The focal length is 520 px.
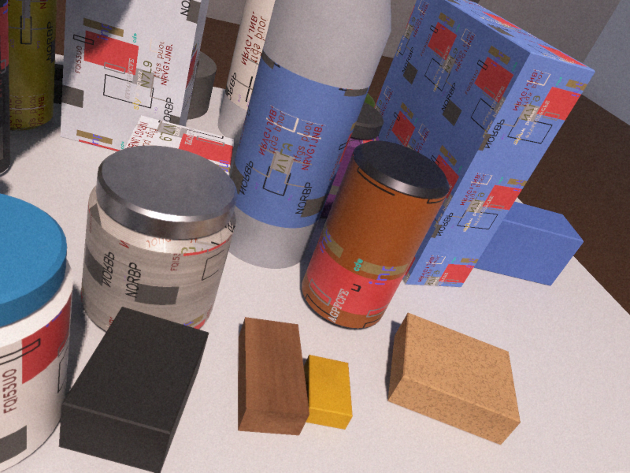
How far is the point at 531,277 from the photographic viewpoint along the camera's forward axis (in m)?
0.509

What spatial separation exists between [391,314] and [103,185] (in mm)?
235

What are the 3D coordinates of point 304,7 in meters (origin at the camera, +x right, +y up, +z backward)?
(-0.006, 0.132, -0.300)

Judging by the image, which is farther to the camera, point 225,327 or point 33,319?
point 225,327

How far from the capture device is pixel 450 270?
446 mm

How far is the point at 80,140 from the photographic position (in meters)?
0.461

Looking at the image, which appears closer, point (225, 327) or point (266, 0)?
point (225, 327)

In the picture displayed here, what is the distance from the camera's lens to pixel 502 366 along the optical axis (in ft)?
1.158

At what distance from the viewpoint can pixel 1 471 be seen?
23.0cm

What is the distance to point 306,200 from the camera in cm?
37.2

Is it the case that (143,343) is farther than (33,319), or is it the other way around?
(143,343)

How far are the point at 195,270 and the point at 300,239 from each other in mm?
127

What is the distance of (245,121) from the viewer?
0.365m

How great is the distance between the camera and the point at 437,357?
34.0 cm

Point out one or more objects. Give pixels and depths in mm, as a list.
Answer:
- block (327, 392): 304 mm
- box (453, 379): 328 mm
- can (372, 232): 324 mm

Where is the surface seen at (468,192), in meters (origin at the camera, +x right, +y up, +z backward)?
(0.117, 0.033, -0.394)

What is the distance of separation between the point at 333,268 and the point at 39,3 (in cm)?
30.1

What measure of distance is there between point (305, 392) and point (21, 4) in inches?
13.74
